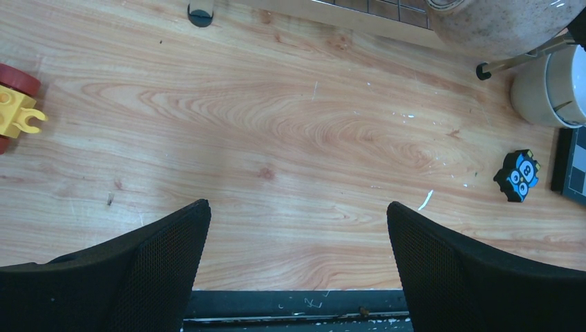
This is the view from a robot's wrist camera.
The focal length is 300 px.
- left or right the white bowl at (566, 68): right
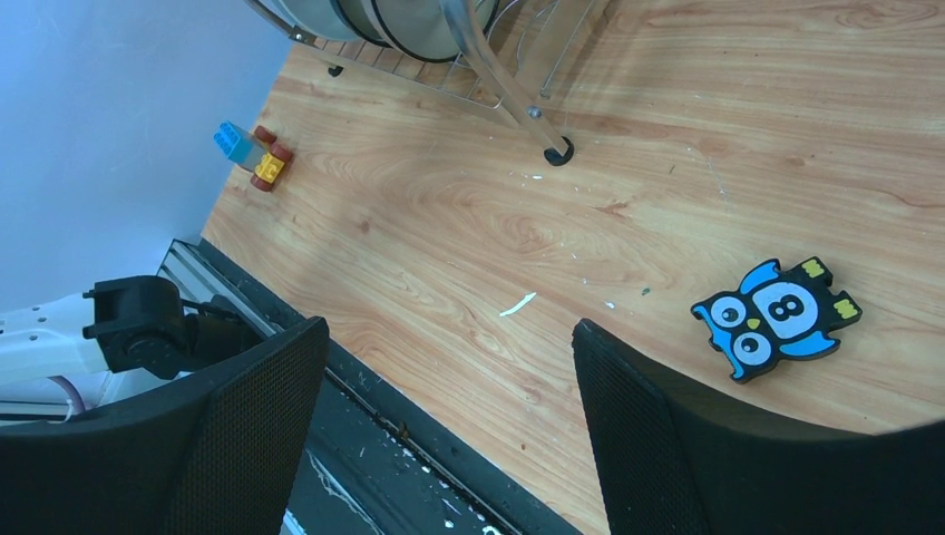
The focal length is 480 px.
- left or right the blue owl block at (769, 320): right
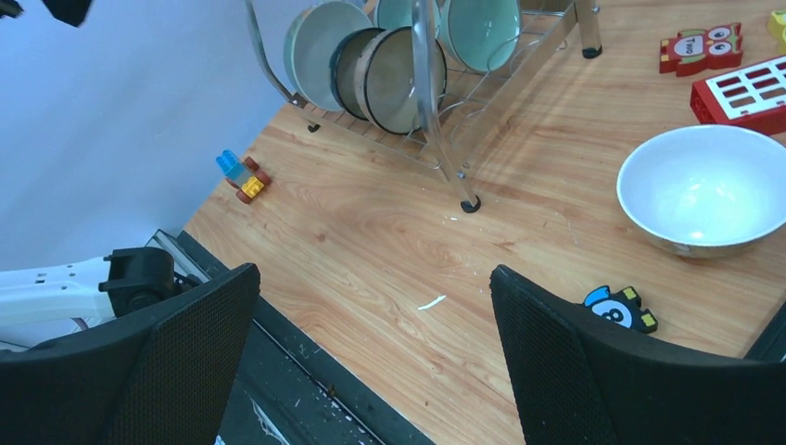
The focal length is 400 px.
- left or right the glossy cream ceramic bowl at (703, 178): right
